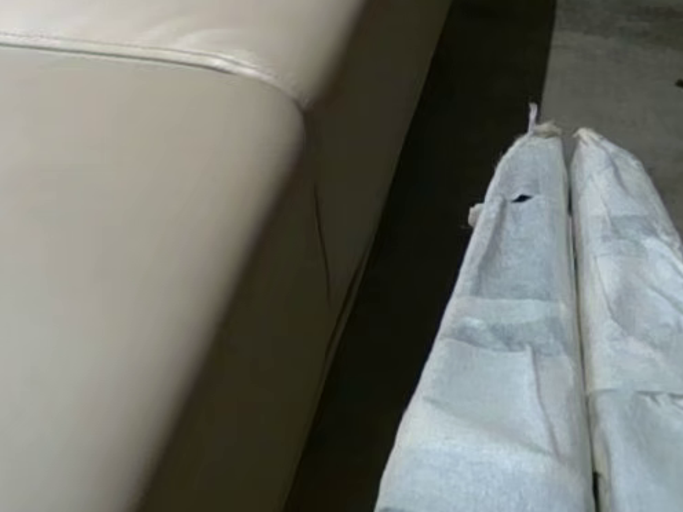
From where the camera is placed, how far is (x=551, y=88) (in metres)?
1.194

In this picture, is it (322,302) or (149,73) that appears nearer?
(149,73)

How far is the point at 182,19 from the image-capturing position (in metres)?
0.577

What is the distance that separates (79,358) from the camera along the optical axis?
39.5 cm

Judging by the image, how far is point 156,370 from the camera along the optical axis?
396 mm

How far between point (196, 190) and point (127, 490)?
0.534 ft

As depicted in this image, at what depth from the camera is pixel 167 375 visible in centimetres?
39.6

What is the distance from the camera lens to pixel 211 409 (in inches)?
16.98

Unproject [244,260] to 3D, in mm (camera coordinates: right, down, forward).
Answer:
(-46, 2, 452)

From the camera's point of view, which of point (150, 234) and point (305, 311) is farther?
point (305, 311)

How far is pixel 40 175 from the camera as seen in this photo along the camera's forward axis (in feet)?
1.564

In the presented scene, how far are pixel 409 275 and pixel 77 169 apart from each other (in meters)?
0.553

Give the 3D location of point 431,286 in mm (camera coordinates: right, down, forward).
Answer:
(100, 35, 972)

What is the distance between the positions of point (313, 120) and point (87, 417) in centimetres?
24.7

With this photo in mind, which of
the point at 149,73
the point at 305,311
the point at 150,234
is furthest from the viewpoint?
the point at 305,311

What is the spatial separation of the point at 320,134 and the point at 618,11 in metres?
0.910

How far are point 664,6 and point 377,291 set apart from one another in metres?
0.712

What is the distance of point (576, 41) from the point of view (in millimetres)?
1264

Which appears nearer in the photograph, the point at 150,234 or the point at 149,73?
the point at 150,234

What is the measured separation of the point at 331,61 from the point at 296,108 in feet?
0.154

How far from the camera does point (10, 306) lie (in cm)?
41.5

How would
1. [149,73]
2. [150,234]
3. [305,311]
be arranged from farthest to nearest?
[305,311] → [149,73] → [150,234]

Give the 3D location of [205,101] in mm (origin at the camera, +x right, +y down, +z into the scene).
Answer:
(-76, -89, 521)
